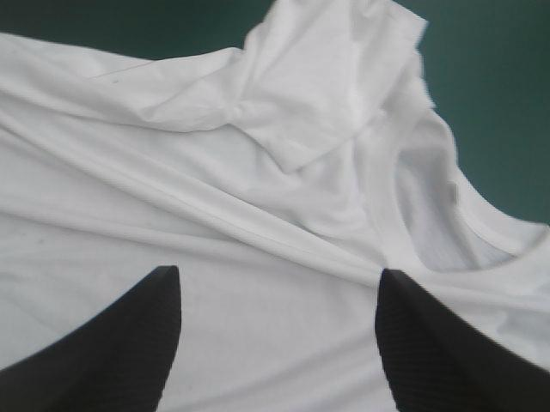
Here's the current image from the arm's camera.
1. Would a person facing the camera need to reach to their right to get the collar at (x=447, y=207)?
No
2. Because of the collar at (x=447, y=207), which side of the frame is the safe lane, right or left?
Left
